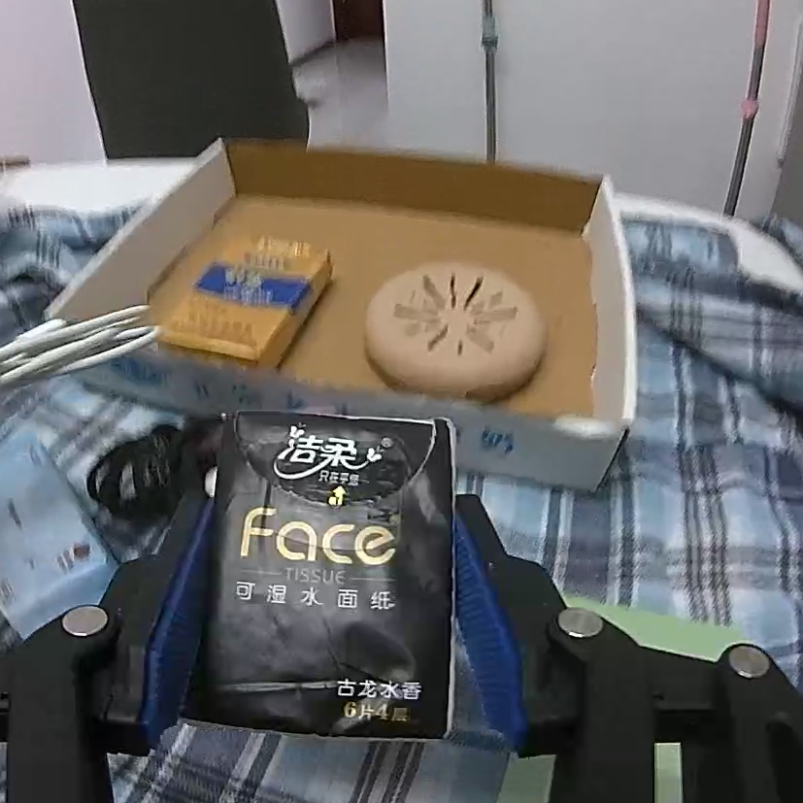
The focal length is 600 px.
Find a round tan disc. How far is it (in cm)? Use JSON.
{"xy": [454, 335], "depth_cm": 25.1}
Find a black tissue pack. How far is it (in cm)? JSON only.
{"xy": [336, 569], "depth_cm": 10.2}
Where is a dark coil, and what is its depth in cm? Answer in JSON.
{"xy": [131, 477], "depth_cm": 19.4}
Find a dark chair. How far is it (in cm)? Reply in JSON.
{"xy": [186, 46], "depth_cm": 93.9}
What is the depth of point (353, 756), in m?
0.143
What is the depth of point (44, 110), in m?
1.846
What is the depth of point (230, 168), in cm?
37.5
